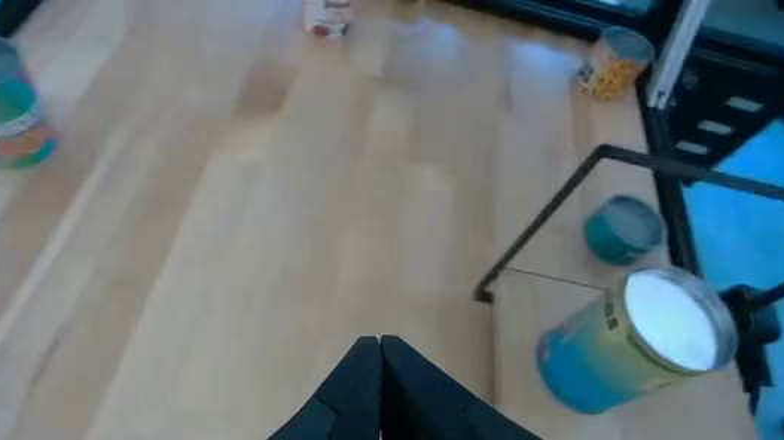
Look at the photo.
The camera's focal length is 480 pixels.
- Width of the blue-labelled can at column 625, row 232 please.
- 7.2cm
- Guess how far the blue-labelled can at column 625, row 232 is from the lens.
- 45.2cm
